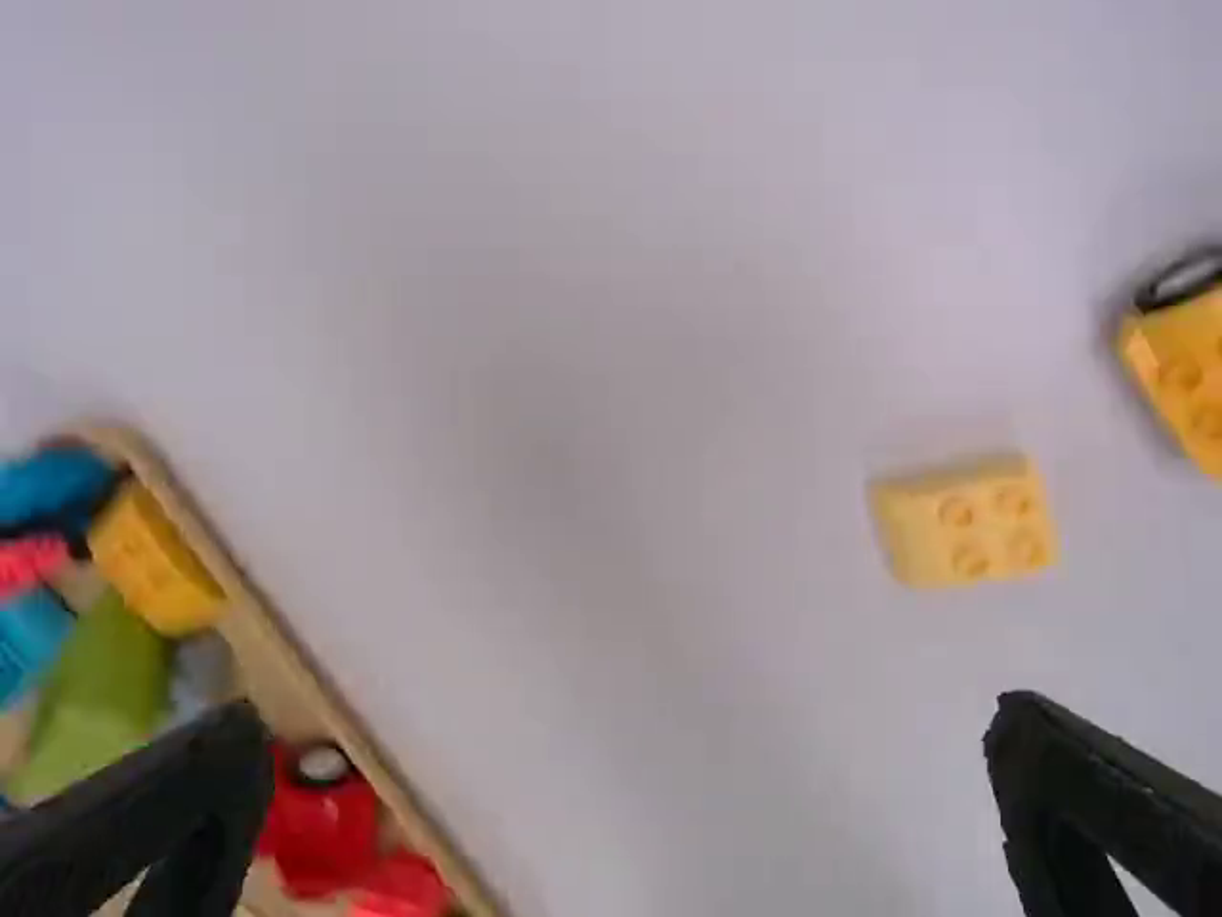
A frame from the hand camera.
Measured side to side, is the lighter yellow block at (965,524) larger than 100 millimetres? No
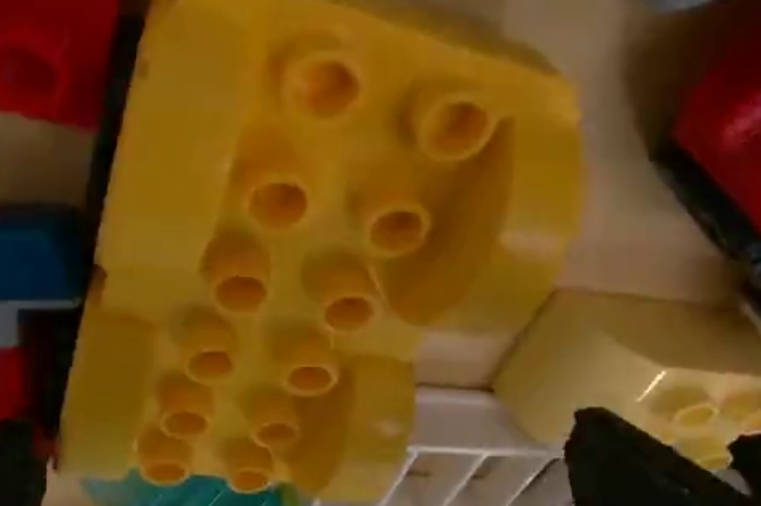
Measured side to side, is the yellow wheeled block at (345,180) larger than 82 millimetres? No
